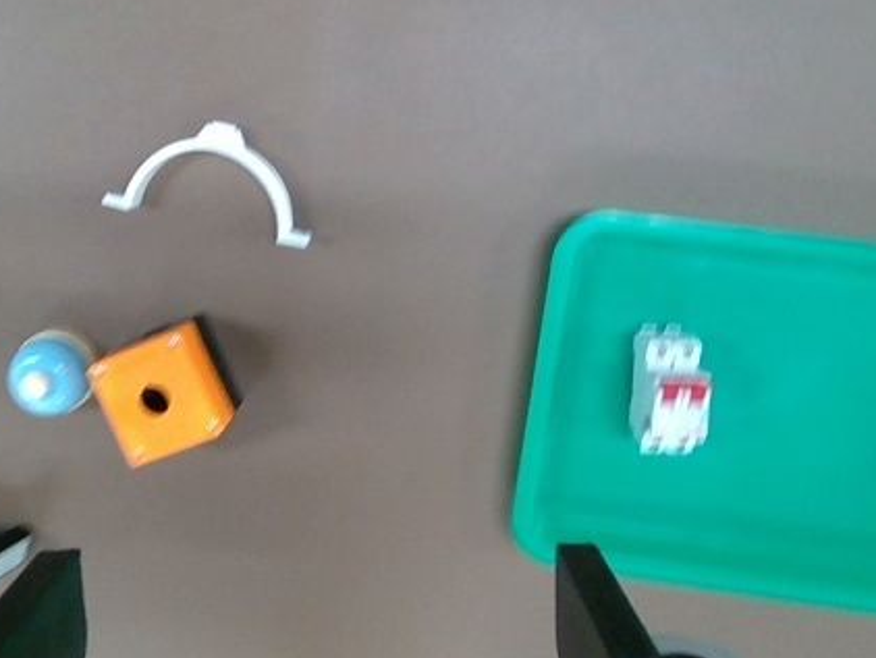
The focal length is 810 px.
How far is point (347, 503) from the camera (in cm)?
62.4
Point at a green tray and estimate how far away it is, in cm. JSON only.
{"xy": [866, 546], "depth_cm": 59.1}
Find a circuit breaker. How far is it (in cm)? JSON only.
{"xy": [673, 387], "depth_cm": 51.6}
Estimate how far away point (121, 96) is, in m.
0.58
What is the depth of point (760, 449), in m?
0.58
